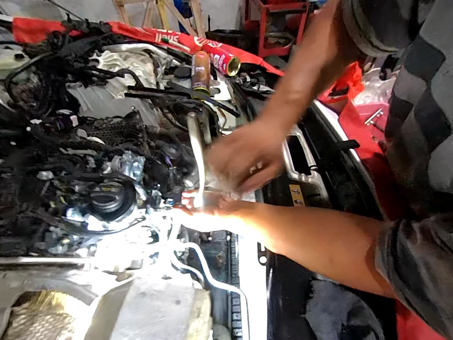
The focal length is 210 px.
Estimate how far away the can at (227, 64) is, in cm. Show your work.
Endpoints: (211, 56), (239, 69)
Real size ≈ 11.4 cm
Size in pixels = √((239 - 211)² + (69 - 56)²) = 31 px
Depth = focal length · real size / size in pixels = 210 · 11.4 / 31 = 77.2 cm
